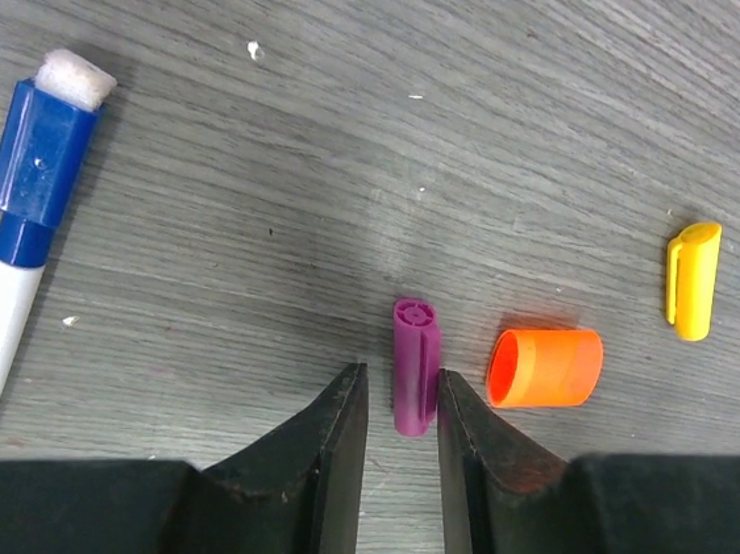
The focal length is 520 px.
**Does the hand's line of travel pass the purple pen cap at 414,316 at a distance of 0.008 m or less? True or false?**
false

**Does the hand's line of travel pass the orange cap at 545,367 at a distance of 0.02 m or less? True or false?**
false

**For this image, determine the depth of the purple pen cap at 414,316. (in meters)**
around 0.141 m

